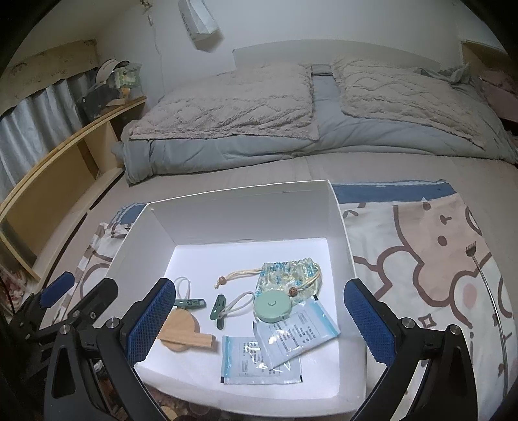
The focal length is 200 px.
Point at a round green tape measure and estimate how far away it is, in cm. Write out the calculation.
Position in the image: (273, 306)
Edge pixels: (253, 312), (292, 300)
Size in pixels = √((292 − 253)² + (312 − 300)²) = 41 px
Real size ≈ 5.3 cm
Distance = focal length × real size ÷ size in pixels = 200 × 5.3 ÷ 41 = 25.9 cm
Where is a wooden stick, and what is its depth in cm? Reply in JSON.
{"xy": [190, 340], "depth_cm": 21.7}
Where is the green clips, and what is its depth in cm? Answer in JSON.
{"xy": [217, 309], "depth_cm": 25.9}
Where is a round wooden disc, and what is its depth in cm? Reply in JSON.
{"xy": [180, 326], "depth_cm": 24.4}
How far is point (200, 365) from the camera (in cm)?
21.2
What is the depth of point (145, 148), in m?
0.601
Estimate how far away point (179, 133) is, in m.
0.600
